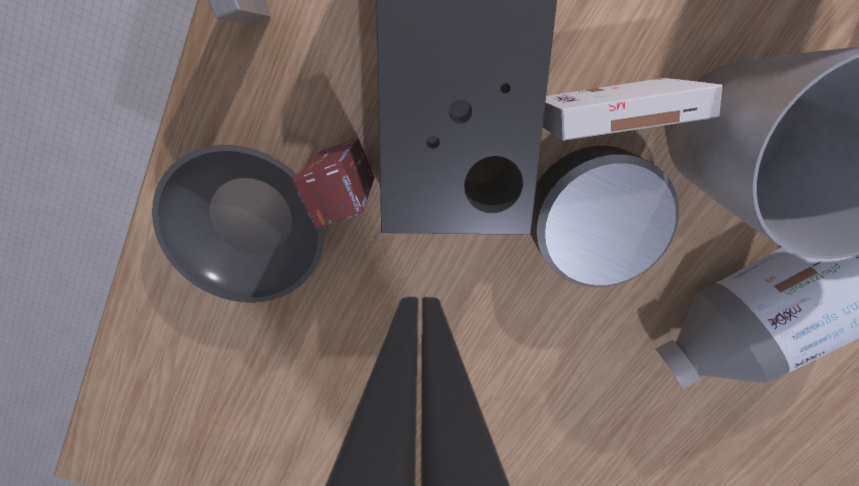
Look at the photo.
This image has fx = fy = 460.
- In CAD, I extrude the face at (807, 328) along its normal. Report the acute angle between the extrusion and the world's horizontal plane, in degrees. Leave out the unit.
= 72
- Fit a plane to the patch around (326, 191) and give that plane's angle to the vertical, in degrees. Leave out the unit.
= 90
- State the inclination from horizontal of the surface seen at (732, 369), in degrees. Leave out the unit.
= 36
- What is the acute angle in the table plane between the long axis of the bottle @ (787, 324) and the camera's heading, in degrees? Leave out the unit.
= 58
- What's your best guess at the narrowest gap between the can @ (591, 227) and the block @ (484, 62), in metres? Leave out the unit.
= 0.011
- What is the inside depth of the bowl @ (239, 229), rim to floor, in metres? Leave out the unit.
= 0.021
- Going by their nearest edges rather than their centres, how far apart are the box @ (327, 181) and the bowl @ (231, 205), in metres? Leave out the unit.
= 0.007
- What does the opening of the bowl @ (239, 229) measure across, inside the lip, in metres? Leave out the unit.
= 0.094
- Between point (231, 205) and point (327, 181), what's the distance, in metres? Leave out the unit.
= 0.104
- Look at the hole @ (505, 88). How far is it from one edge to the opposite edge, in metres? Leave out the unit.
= 0.005
